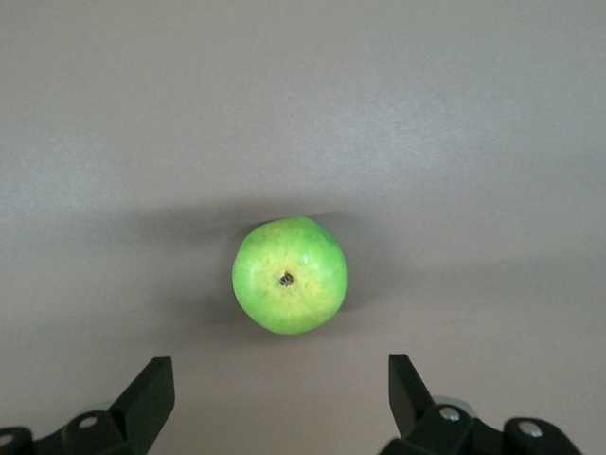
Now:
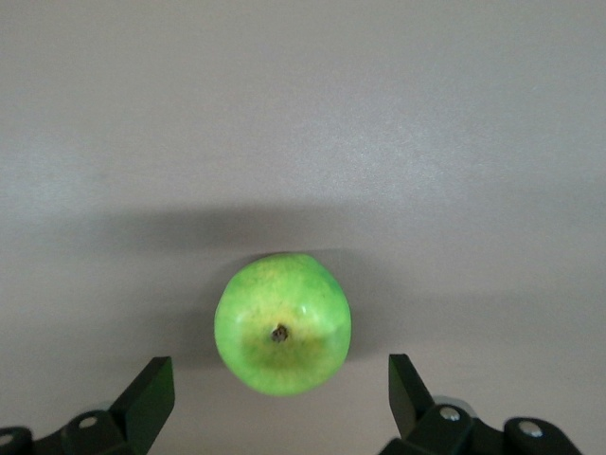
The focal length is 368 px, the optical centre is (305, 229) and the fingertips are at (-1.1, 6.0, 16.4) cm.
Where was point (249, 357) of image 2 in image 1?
[262, 300]
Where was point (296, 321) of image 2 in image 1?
[300, 268]
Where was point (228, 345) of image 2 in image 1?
[245, 291]
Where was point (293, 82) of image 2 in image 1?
[286, 69]
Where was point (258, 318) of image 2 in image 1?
[268, 267]
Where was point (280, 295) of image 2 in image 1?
[285, 247]
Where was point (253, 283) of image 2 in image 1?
[262, 240]
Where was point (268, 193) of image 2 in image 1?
[271, 167]
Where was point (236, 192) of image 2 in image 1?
[243, 168]
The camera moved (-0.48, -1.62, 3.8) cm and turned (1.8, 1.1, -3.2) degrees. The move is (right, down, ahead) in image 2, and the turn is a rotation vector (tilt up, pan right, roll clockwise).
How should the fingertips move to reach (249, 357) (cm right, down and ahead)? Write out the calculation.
Match in image 1: (262, 300)
Lens distortion: small
Without the rotation = (262, 300) rotated by (-1.8, -1.1, 3.2) degrees = (250, 310)
Shift in y = 310 - 357 = -47 px
Pixels from centre = 310 - 229 = 81 px
Depth = (focal length · move down - pixels from centre · move ahead) / shift = (368 · (-1.62) - 81 · 3.8) / (-47) = (-596.16 - 307.8) / (-47) = -903.96 / (-47) = 19.2 cm
Right of the camera = (x - centre x) · depth / focal length = (249 - 305) · 19.2 / 368 = -2.9 cm
Down from the camera = (y - centre y) · depth / focal length = (357 - 229) · 19.2 / 368 = 6.7 cm
From the fingertips = (right, down, depth) - fingertips = (-2.9, 6.7, 19.2) - (-1.1, 6.0, 16.4) = (-1.8, 0.7, 2.8) cm
Would closing now pinch that exact spot? no
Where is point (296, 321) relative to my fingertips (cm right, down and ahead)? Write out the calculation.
Match in image 1: (300, 268)
Lens distortion: small
Without the rotation = (300, 268) rotated by (-1.8, -1.1, 3.2) degrees = (290, 279)
Shift in y = 279 - 321 = -42 px
Pixels from centre = 279 - 229 = 50 px
Depth = (focal length · move down - pixels from centre · move ahead) / shift = (368 · (-1.62) - 50 · 3.8) / (-42) = (-596.16 - 190) / (-42) = -786.16 / (-42) = 18.7 cm
Right of the camera = (x - centre x) · depth / focal length = (296 - 305) · 18.7 / 368 = -0.5 cm
Down from the camera = (y - centre y) · depth / focal length = (321 - 229) · 18.7 / 368 = 4.7 cm
From the fingertips = (right, down, depth) - fingertips = (-0.5, 4.7, 18.7) - (-1.1, 6.0, 16.4) = (0.6, -1.3, 2.3) cm
Would closing now pinch that exact spot? no
